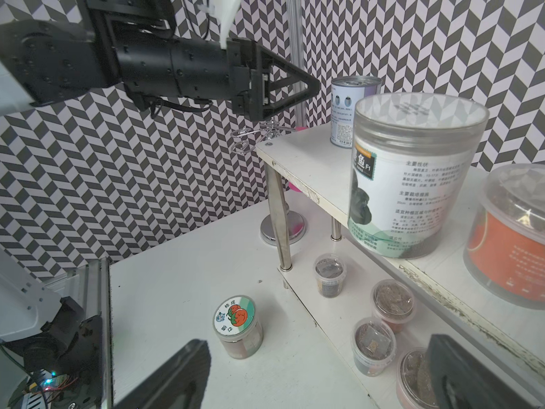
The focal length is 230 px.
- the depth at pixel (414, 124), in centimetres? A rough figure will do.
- 12 cm
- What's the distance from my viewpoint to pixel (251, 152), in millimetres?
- 840 mm
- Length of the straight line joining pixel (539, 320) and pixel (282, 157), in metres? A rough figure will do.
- 0.30 m
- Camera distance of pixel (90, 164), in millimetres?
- 645 mm
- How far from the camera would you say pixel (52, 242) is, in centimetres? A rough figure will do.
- 68 cm
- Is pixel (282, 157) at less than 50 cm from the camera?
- yes
